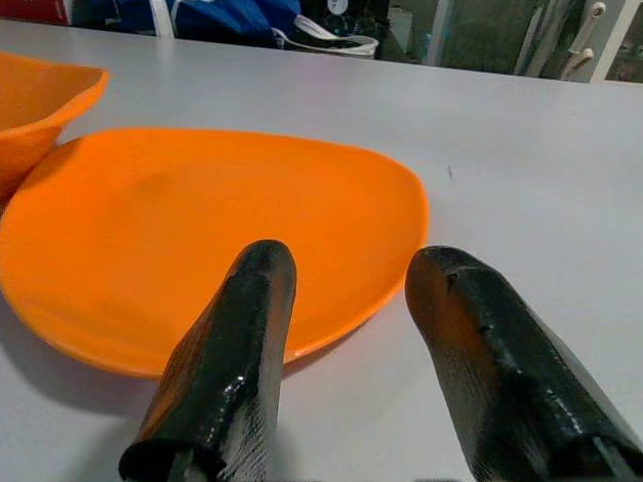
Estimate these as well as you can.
**Question:** Depth estimate for the plate at column 198, row 241, please.
1) 8.4 inches 2) 3.8 inches
**Answer:** 1) 8.4 inches

**Question:** i need the depth for the surface at column 23, row 350
1) 5.9 inches 2) 3.8 inches 3) 2.5 inches
**Answer:** 1) 5.9 inches

**Question:** Depth reading at the surface at column 13, row 268?
1) 6.6 inches 2) 14.3 inches
**Answer:** 1) 6.6 inches

